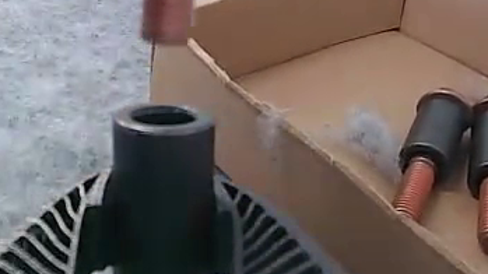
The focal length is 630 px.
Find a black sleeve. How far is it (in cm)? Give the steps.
Location: (162, 202)
Edge pixels: (111, 211), (216, 211)
Apparent size = 216 - 111 = 105 px
Actual size ≈ 1.9 cm
Depth = focal length · actual size / apparent size = 630 · 1.9 / 105 = 11.4 cm
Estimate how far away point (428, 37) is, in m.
0.30
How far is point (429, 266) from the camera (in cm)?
14.7
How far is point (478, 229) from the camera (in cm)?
19.5
